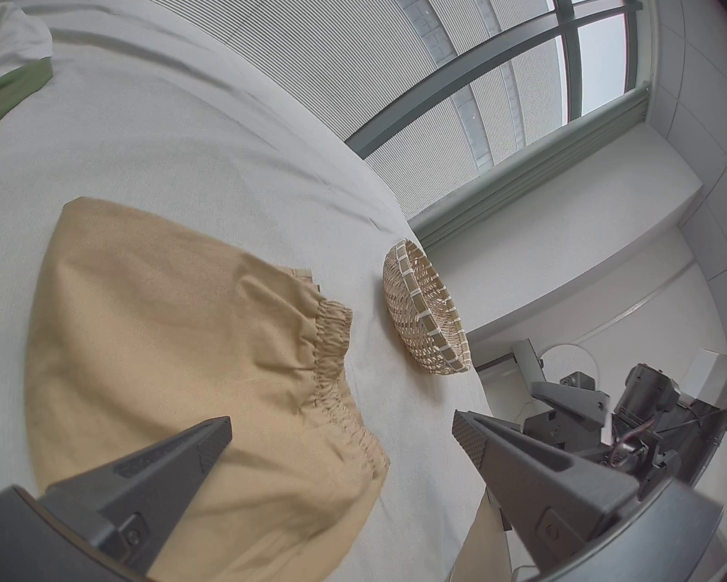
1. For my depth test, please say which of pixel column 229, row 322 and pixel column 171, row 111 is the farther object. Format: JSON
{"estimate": "pixel column 171, row 111"}
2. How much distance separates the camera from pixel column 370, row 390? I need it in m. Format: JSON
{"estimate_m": 0.270}
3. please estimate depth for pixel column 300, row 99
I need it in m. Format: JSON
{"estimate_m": 0.914}
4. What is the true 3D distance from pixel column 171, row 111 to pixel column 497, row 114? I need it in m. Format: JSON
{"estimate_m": 1.643}
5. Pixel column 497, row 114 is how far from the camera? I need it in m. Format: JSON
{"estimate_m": 1.148}
